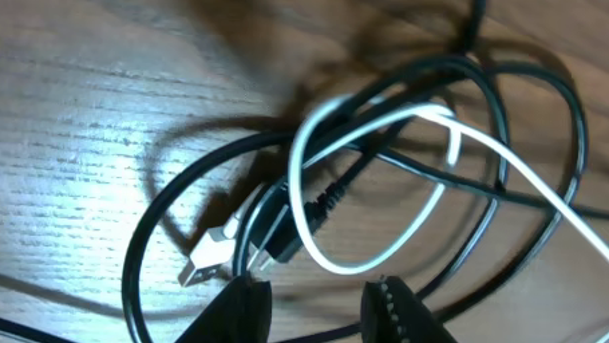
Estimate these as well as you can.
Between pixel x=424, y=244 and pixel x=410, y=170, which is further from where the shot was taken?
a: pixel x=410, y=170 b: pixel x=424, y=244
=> b
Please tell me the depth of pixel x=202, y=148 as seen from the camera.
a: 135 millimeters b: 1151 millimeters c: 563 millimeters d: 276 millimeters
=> a
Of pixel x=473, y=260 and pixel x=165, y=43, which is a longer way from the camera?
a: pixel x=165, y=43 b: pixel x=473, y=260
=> b
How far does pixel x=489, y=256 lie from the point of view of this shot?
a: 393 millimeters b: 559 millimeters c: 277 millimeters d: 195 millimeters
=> d
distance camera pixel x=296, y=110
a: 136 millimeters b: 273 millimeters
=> a
